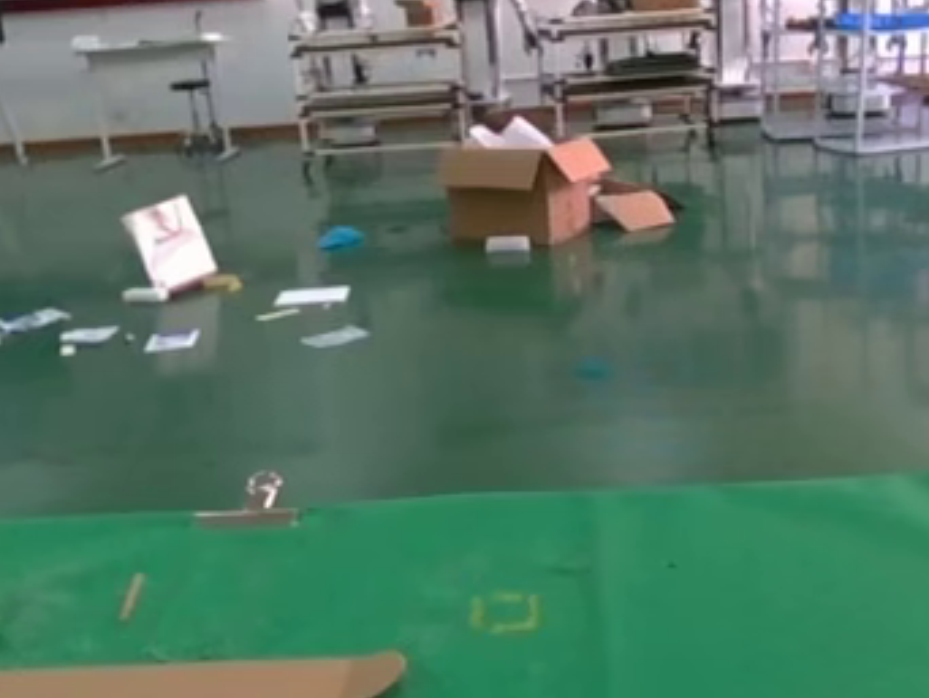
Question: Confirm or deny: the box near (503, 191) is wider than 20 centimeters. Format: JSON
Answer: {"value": true}

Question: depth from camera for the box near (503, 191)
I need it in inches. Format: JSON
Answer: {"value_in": 173.5}

